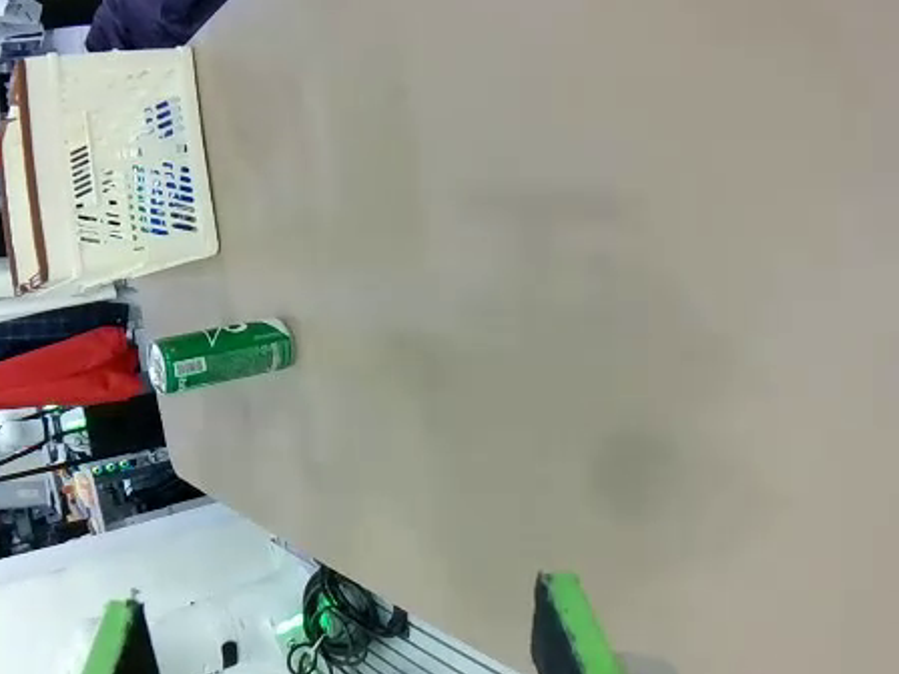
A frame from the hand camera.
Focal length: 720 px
[INFO] the can width across: 5.2 centimeters
[INFO] the can size along longest axis: 14.1 centimeters
